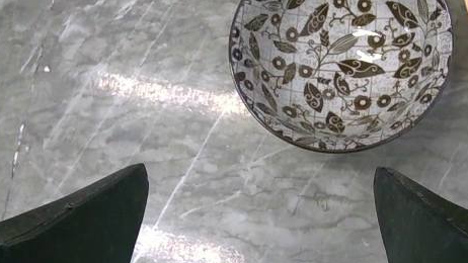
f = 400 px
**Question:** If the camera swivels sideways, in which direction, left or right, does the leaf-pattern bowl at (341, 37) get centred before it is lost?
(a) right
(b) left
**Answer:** a

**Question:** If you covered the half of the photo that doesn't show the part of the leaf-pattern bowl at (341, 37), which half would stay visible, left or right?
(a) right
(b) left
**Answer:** a

